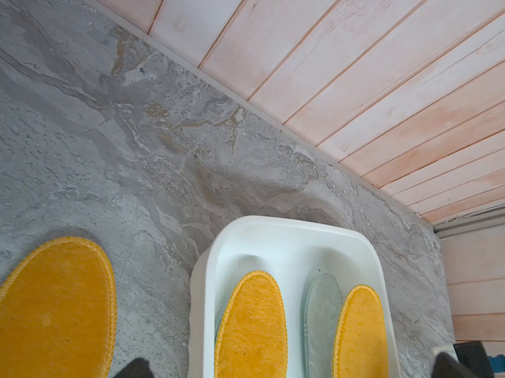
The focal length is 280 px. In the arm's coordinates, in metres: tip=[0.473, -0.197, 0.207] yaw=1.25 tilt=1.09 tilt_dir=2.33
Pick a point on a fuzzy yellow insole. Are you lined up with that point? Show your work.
Fuzzy yellow insole: pixel (251, 353)
Spot straight below the gripper: (133, 357)
Offset right in the picture: about 0.092 m
Offset up in the picture: about 0.002 m
Picture right, in the arm's axes = (cos(yaw), sin(yaw)) = (cos(1.25), sin(1.25)) = (0.315, 0.949)
Picture up, in the arm's axes = (-sin(yaw), cos(yaw)) = (-0.949, 0.315)
Move = offset right * picture right + offset up * picture up = 0.092 * (0.315, 0.949) + 0.002 * (-0.949, 0.315) = (0.027, 0.088) m
Target = tip + move = (0.473, -0.197) + (0.027, 0.088) = (0.500, -0.109) m
Length of the move = sqrt(0.027^2 + 0.088^2) = 0.092 m
Lined up (within 0.02 m)? 0.092 >= 0.02, so no
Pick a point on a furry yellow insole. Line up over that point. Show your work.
Furry yellow insole: pixel (359, 346)
Spot straight below the gripper: (133, 357)
Offset right in the picture: about 0.203 m
Offset up in the picture: about 0.007 m
Picture right, in the arm's axes = (cos(yaw), sin(yaw)) = (cos(1.25), sin(1.25)) = (0.315, 0.949)
Picture up, in the arm's axes = (-sin(yaw), cos(yaw)) = (-0.949, 0.315)
Move = offset right * picture right + offset up * picture up = 0.203 * (0.315, 0.949) + 0.007 * (-0.949, 0.315) = (0.057, 0.195) m
Target = tip + move = (0.473, -0.197) + (0.057, 0.195) = (0.530, -0.002) m
Length of the move = sqrt(0.057^2 + 0.195^2) = 0.203 m
Lined up to begin with (within 0.02 m)? 0.203 >= 0.02, so no
